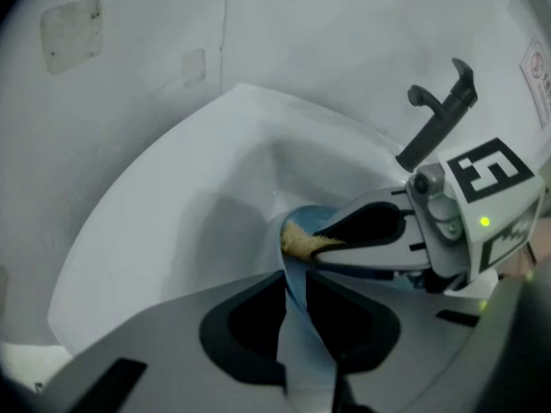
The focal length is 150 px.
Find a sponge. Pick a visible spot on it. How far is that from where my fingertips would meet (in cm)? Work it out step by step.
Where the fingertips would meet: pixel (300, 268), depth: about 11.0 cm
Sponge: pixel (298, 243), depth: about 14.6 cm
Forward = object depth - fingertip depth = 14.6 - 11.0 = 3.6 cm
Right of the fingertips: about 0.1 cm
Down from the fingertips: about -1.0 cm
Total distance = sqrt(forward^2 + right^2 + down^2) = sqrt(3.6^2 + 0.1^2 + (-1.0)^2) = 3.7 cm
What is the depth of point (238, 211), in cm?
15.4
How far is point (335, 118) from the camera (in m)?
0.250
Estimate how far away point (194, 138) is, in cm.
13.8
